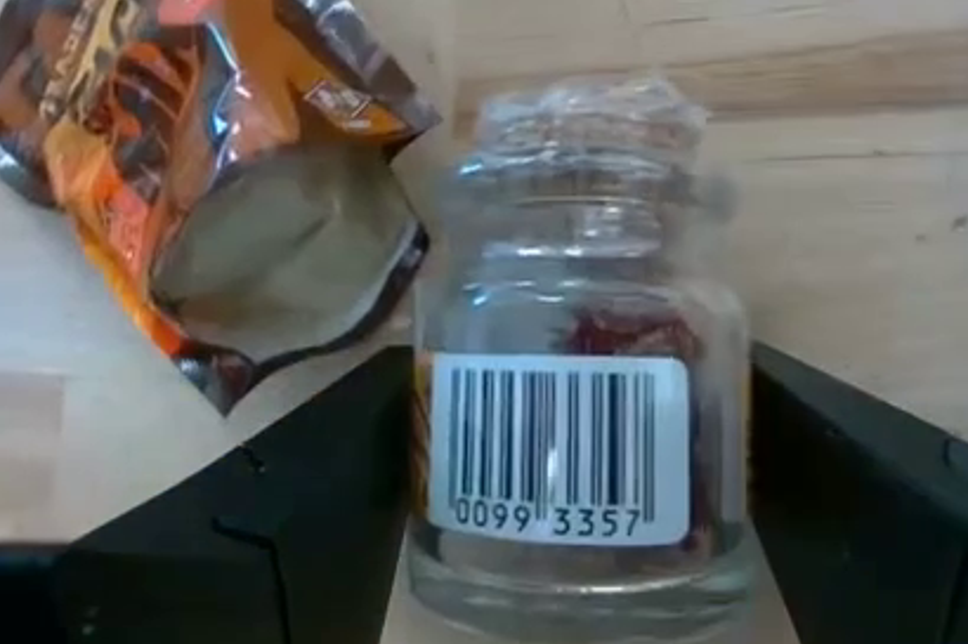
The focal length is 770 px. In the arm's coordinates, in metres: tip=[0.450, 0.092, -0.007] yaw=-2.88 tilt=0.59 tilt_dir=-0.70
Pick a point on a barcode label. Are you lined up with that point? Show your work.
Barcode label: pixel (558, 428)
Spot straight below the gripper: (590, 383)
Error right in the picture ≈ 0.007 m (as if seen from straight overhead; perspective puts the point's pixel left of the landing spot)
Error up in the picture ≈ -0.002 m
Picture right, in the arm's axes = (cos(yaw), sin(yaw)) = (cos(-2.88), sin(-2.88)) = (-0.966, -0.259)
Picture up, in the arm's axes = (-sin(yaw), cos(yaw)) = (0.259, -0.966)
Move = error right × picture right + error up × picture up = 0.007 × (-0.966, -0.259) + (-0.002) × (0.259, -0.966) = (-0.007, 0.000) m
New position = tip + move = (0.450, 0.092) + (-0.007, 0.000) = (0.443, 0.092) m
Length of the move = √((-0.007)² + 0.000²) = 0.007 m
Lined up (within 0.02 m)? 0.007 < 0.02, so yes
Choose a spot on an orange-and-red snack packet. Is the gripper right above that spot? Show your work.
Orange-and-red snack packet: pixel (239, 246)
Spot straight below the gripper: (590, 383)
Error right in the picture ≈ -0.041 m
Error up in the picture ≈ 0.018 m
Picture right, in the arm's axes = (cos(yaw), sin(yaw)) = (cos(-2.88), sin(-2.88)) = (-0.966, -0.259)
Picture up, in the arm's axes = (-sin(yaw), cos(yaw)) = (0.259, -0.966)
Move = error right × picture right + error up × picture up = -0.041 × (-0.966, -0.259) + 0.018 × (0.259, -0.966) = (0.044, -0.007) m
New position = tip + move = (0.450, 0.092) + (0.044, -0.007) = (0.494, 0.085) m
Length of the move = √(0.044² + (-0.007)²) = 0.045 m
Lined up (within 0.02 m)? 0.045 ≥ 0.02, so no
